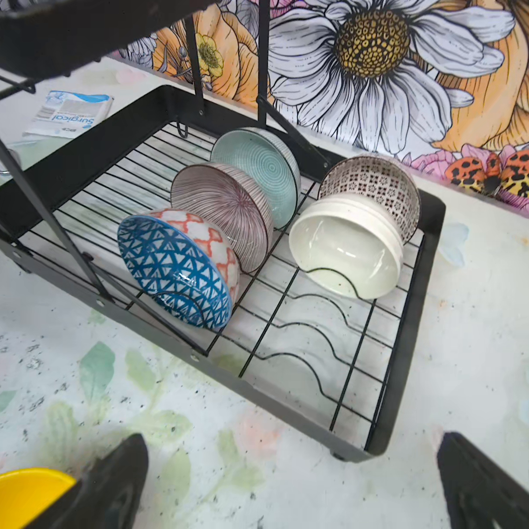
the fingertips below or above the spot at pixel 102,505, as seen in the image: above
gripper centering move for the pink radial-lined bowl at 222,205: left: 7.8 cm / up: 0.7 cm
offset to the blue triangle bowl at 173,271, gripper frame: left: 12.2 cm / down: 4.3 cm / forward: 21.8 cm
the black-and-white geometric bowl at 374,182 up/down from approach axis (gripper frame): up: 3.8 cm
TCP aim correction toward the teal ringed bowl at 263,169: left: 3.2 cm / up: 4.0 cm
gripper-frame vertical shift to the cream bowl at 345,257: down: 4.0 cm
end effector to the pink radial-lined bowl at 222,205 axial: 27.7 cm
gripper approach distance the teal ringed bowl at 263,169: 30.6 cm
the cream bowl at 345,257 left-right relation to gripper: right
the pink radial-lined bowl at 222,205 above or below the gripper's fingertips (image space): above
